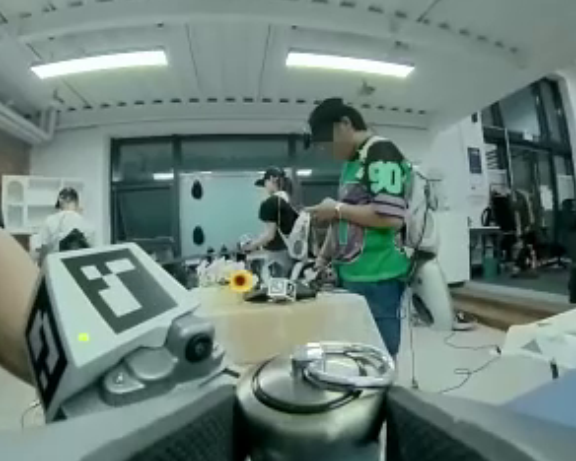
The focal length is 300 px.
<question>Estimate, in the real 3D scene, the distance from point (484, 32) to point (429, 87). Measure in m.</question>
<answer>They're about 1.2 m apart.</answer>
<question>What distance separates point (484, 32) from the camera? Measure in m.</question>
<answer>Its depth is about 2.2 m.</answer>
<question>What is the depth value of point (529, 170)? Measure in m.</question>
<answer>The camera is 4.6 m from point (529, 170).</answer>
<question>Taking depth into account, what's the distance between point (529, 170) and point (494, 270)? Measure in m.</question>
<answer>It's about 2.5 m.</answer>
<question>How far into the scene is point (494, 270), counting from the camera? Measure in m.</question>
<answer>Close to 3.8 m.</answer>
